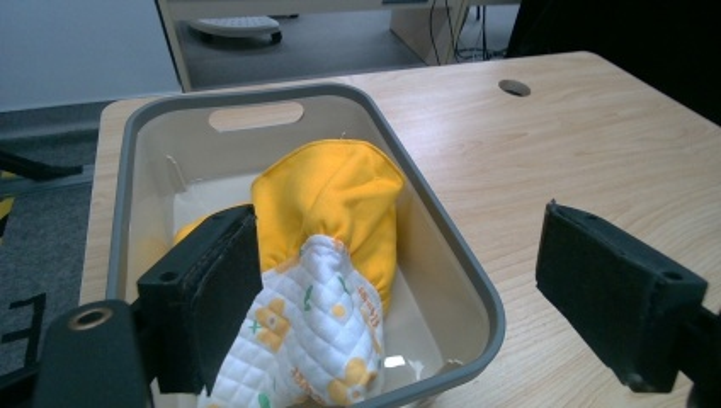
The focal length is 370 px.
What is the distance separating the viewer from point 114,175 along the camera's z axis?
355 millimetres

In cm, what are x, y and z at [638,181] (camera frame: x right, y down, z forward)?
(32.6, -2.7, 42.9)

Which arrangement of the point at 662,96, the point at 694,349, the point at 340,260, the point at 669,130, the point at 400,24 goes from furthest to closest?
the point at 400,24 > the point at 662,96 > the point at 669,130 > the point at 340,260 > the point at 694,349

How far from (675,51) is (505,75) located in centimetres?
73.7

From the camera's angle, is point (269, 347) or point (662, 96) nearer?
point (269, 347)

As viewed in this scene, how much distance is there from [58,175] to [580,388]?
1396mm

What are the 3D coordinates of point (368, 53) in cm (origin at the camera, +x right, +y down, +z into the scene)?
(3.7, -76.4, 186.6)

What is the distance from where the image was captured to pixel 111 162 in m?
0.366

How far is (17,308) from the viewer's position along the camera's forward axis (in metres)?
0.855

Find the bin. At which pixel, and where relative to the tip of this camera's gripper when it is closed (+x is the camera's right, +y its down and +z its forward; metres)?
[442, 221], offset (0.043, 0.004, 0.123)

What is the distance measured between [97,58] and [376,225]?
1399mm

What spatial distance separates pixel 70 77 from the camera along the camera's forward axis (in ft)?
4.006

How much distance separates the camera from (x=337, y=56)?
5.949 ft

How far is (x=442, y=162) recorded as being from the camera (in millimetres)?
417

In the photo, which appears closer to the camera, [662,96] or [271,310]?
[271,310]

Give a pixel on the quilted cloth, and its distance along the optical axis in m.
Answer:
(315, 339), 0.188 m

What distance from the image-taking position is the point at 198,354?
66 mm

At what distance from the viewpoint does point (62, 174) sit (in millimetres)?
1118

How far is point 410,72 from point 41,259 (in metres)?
1.037
